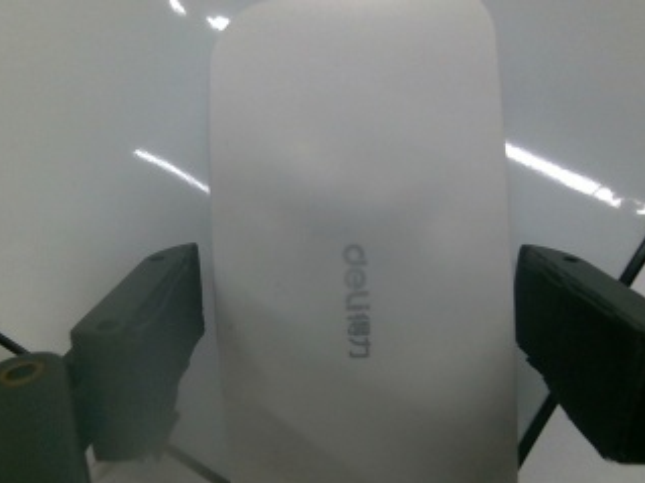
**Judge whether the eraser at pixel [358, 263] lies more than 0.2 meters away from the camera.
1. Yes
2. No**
2.

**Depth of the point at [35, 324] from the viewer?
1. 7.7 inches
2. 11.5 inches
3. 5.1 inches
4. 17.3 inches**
3.

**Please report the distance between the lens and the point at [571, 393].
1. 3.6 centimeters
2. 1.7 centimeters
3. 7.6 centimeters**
3.

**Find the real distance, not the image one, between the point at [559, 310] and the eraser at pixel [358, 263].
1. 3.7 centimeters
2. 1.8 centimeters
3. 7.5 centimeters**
1.

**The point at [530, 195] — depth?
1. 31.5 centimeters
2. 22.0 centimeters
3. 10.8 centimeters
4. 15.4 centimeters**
3.

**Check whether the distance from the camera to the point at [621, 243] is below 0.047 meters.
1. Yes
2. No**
2.

